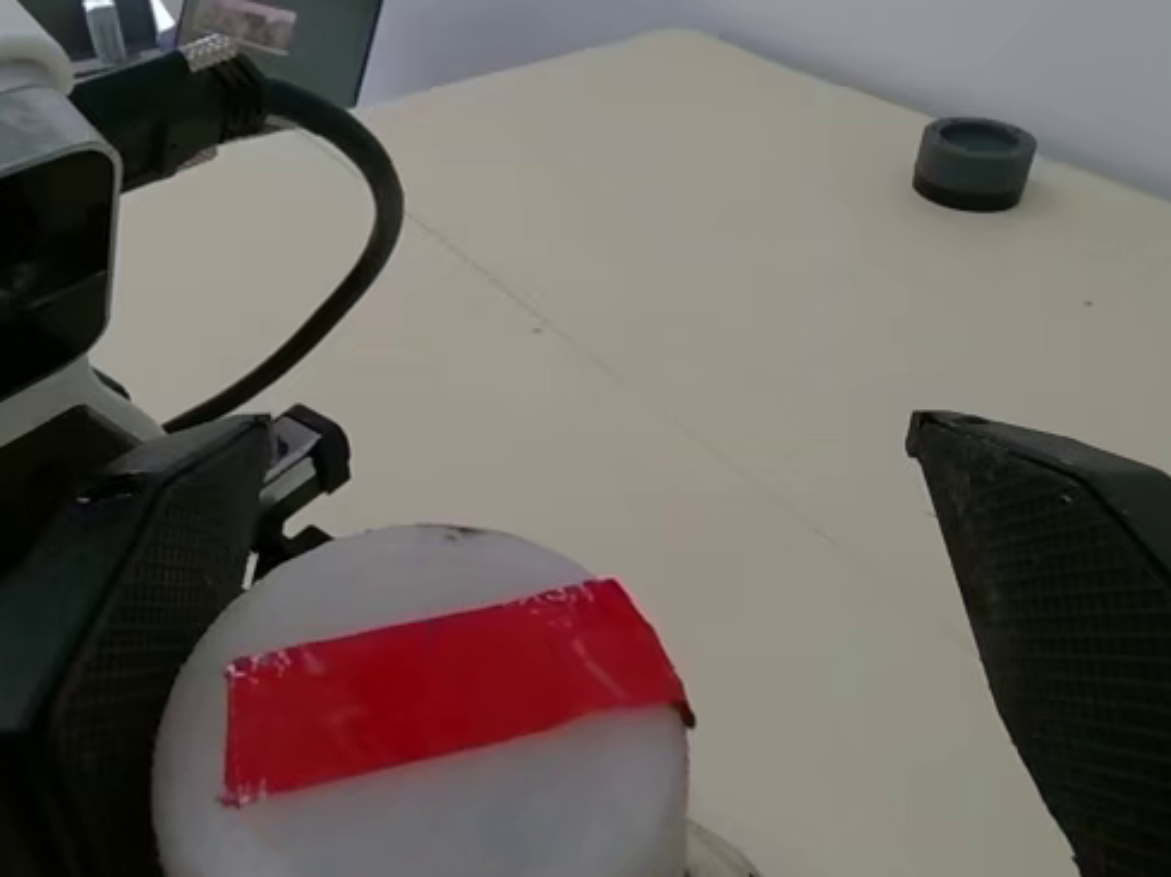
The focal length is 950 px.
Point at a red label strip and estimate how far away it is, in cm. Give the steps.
Location: (358, 703)
Edge pixels: (227, 726), (661, 649)
Size in pixels = sqrt((661 - 227)^2 + (726 - 649)^2) = 441 px
Real size ≈ 3.5 cm
Depth = focal length * real size / size in pixels = 950 * 3.5 / 441 = 7.5 cm
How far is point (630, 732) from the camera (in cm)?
7.2
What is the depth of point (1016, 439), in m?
0.087
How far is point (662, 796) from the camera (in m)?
0.071
